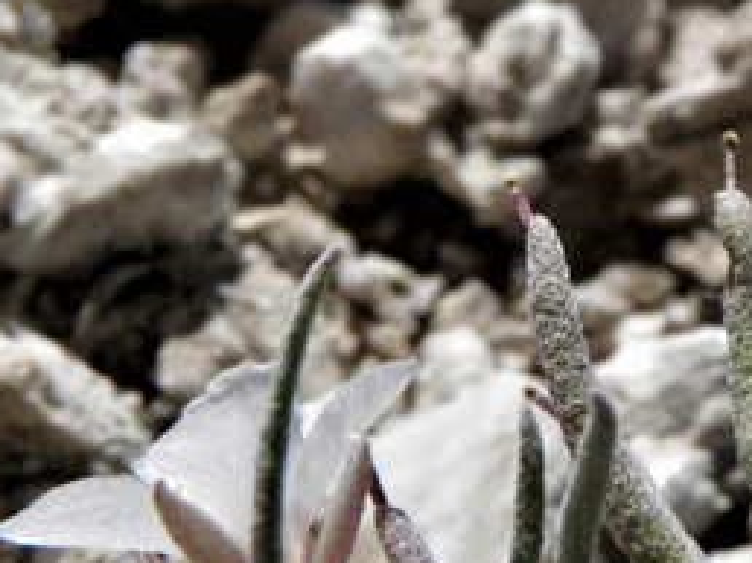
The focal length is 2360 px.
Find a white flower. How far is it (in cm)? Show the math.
Pixel: (220, 500)
Endpoints: (7, 541), (406, 386)
Apparent size = √((406 - 7)² + (541 - 386)²) = 428 px
Physical size ≈ 1.8 cm
Depth = focal length · physical size / apparent size = 2360 · 1.8 / 428 = 9.9 cm
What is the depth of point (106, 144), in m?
0.169
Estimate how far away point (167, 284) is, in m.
0.172
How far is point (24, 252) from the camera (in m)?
0.164
